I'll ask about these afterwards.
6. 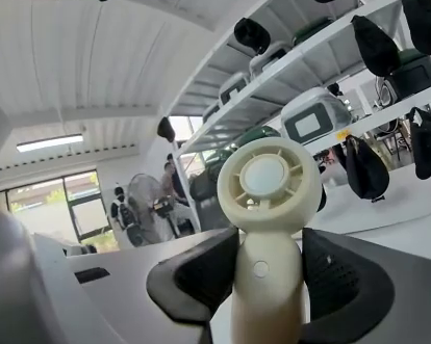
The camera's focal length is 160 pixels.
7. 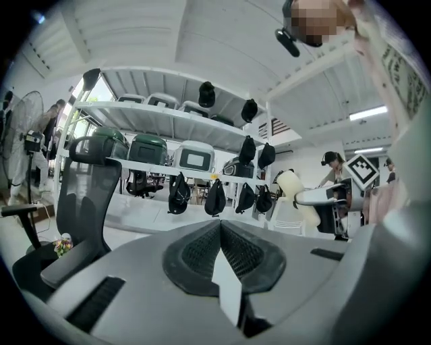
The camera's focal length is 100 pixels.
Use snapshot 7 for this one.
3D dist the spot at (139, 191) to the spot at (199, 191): 2.1 meters
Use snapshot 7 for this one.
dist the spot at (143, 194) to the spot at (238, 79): 2.6 meters
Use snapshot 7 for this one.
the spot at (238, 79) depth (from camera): 1.5 meters
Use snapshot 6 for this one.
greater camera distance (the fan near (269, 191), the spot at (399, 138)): The spot at (399, 138)
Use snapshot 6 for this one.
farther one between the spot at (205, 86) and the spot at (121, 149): The spot at (121, 149)
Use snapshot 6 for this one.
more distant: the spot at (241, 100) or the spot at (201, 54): The spot at (201, 54)
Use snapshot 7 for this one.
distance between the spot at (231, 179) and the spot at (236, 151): 0.8 meters
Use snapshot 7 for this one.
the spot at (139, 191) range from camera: 1.4 meters
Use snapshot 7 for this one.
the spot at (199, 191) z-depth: 3.3 meters
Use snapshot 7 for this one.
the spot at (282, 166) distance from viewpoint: 4.1 meters
